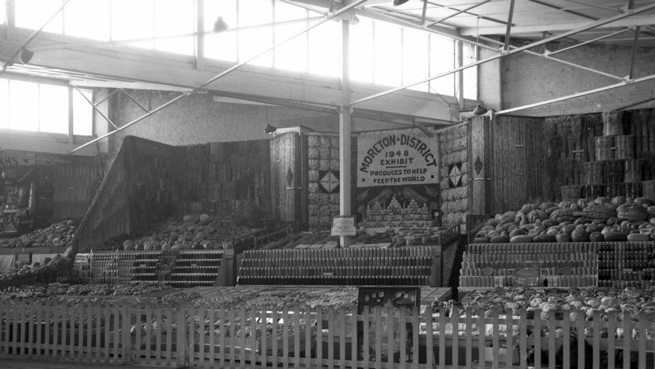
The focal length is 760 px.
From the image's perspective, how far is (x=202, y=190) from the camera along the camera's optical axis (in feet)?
87.7

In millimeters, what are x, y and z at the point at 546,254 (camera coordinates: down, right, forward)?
(1462, 4578, 15898)

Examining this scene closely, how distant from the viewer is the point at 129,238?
24.0 metres

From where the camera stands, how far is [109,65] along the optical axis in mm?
19109

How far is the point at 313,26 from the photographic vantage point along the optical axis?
16.3 meters

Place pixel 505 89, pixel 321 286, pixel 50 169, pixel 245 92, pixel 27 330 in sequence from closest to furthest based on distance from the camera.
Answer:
1. pixel 27 330
2. pixel 321 286
3. pixel 245 92
4. pixel 505 89
5. pixel 50 169

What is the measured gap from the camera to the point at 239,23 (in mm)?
22172

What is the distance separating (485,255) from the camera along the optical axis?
16.4 metres

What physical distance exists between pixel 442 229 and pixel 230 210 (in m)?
8.06

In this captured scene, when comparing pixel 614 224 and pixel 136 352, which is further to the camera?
pixel 614 224

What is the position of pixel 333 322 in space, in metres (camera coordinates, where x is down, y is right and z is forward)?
(1.54, 0.07, 8.48)

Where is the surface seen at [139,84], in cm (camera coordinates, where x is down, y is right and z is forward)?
(-268, -503, 2036)

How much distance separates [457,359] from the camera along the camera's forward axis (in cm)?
776

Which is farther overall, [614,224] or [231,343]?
[614,224]

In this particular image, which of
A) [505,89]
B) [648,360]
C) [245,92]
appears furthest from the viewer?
[505,89]

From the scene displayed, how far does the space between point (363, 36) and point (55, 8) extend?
911 cm

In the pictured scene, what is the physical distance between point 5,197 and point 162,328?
21419 millimetres

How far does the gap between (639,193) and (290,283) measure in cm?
972

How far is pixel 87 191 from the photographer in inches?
1146

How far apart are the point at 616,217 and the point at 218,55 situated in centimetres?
1178

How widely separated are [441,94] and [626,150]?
6.47m

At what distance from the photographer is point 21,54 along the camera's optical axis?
16.7 metres
